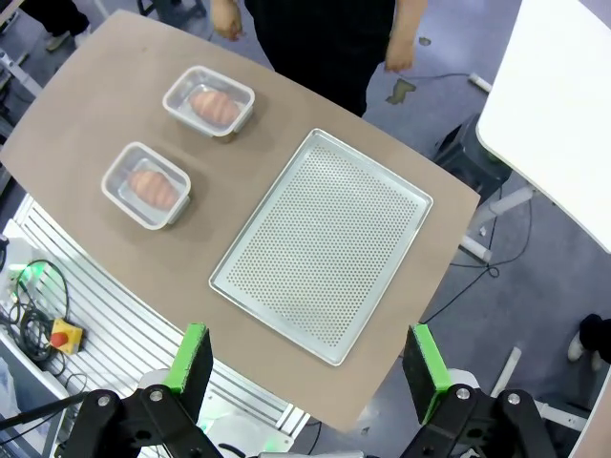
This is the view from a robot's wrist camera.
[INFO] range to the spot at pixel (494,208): 115.0 cm.
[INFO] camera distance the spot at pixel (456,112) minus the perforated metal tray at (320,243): 108.3 cm.
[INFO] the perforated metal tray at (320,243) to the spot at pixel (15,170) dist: 86.7 cm.
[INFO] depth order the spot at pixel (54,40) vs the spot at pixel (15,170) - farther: The spot at pixel (54,40).
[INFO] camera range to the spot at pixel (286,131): 74.0 cm.
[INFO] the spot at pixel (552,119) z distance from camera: 78.3 cm.
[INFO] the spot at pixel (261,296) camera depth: 67.0 cm.
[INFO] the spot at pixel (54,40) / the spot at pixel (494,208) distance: 299.1 cm.
